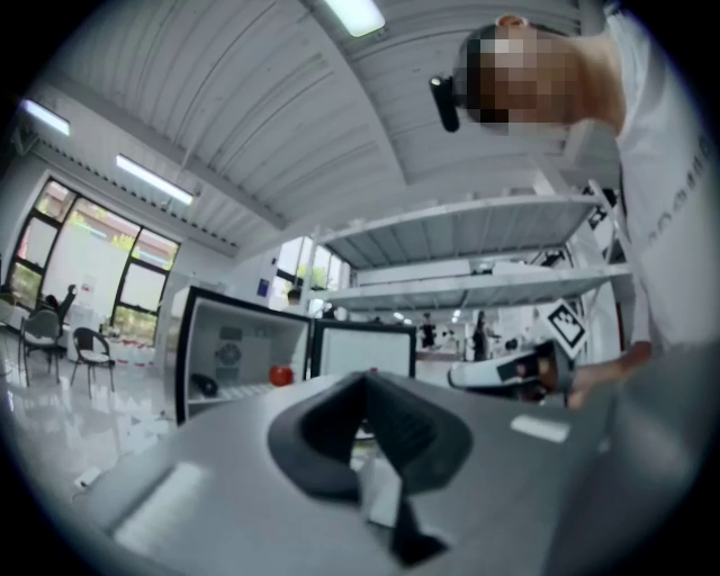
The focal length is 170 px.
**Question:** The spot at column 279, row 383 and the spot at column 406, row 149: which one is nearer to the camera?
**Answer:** The spot at column 279, row 383.

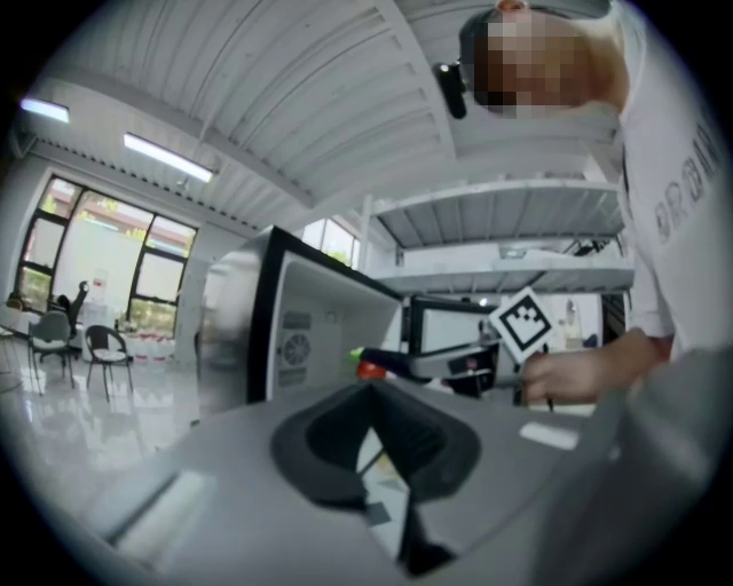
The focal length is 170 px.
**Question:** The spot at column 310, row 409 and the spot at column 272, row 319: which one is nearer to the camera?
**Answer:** The spot at column 310, row 409.

